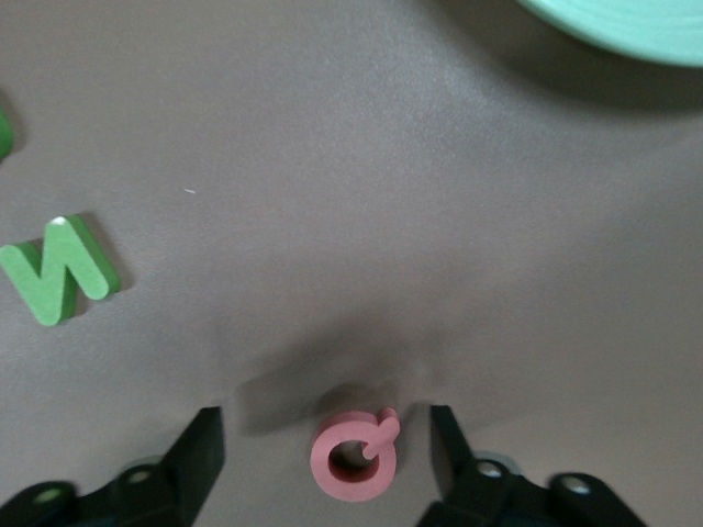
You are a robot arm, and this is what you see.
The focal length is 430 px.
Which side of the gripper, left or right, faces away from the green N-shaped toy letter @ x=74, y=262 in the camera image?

Right.

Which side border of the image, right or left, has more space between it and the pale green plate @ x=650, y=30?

Left.

